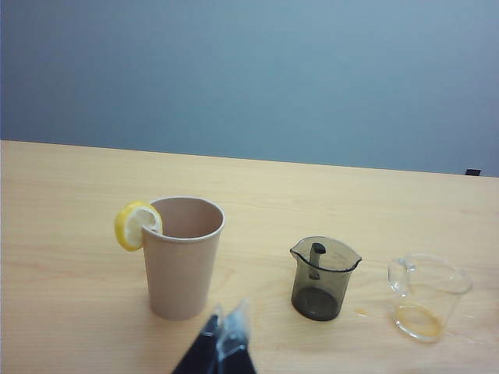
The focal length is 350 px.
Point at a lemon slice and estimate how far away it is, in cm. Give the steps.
Location: (136, 224)
Endpoints: (117, 239), (155, 209)
Span in pixels = sqrt((155 - 117)**2 + (239 - 209)**2) = 48 px
Actual span ~ 3.9 cm
Depth = focal length * actual span / span in pixels = 350 * 3.9 / 48 = 28.4 cm
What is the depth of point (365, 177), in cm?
72.2
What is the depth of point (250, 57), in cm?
164.7
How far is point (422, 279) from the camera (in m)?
0.42
